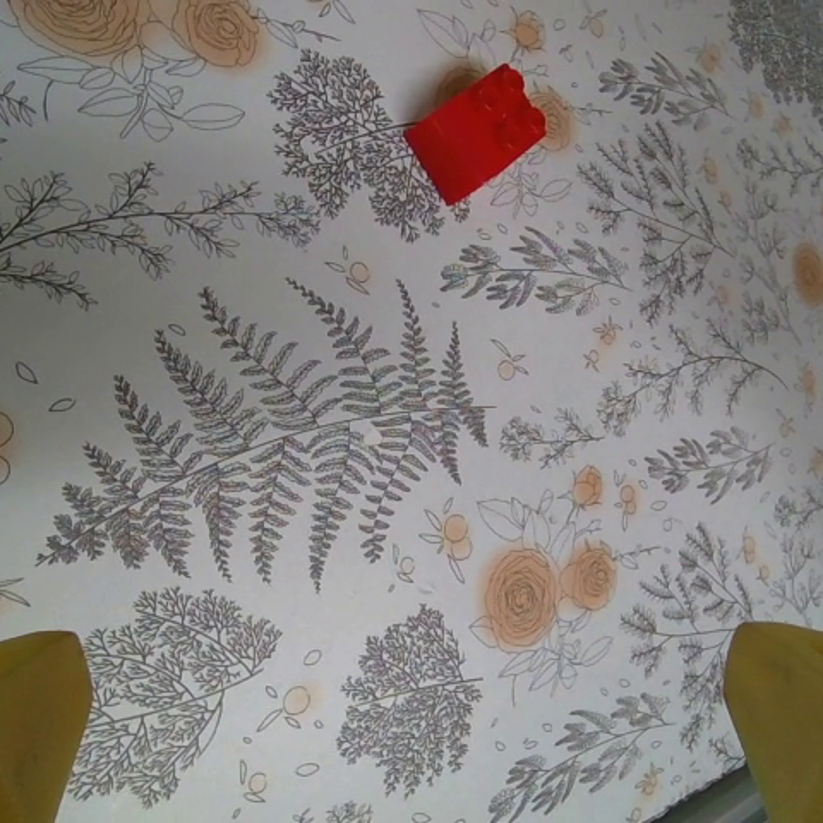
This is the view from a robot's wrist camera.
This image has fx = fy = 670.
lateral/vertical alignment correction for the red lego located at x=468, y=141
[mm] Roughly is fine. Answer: right: 25 mm and up: 55 mm
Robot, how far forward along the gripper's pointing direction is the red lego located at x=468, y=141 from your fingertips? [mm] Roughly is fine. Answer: 195 mm
